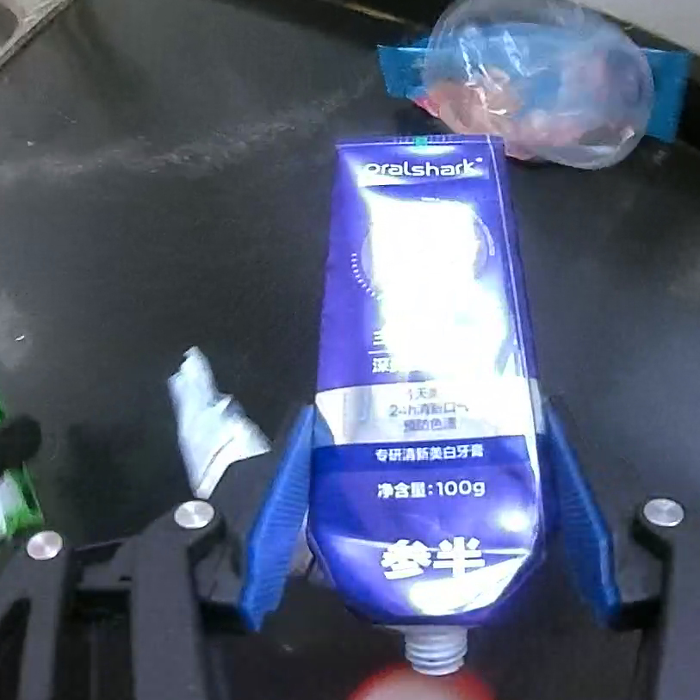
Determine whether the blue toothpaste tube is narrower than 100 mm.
Yes
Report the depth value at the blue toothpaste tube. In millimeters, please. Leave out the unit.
97
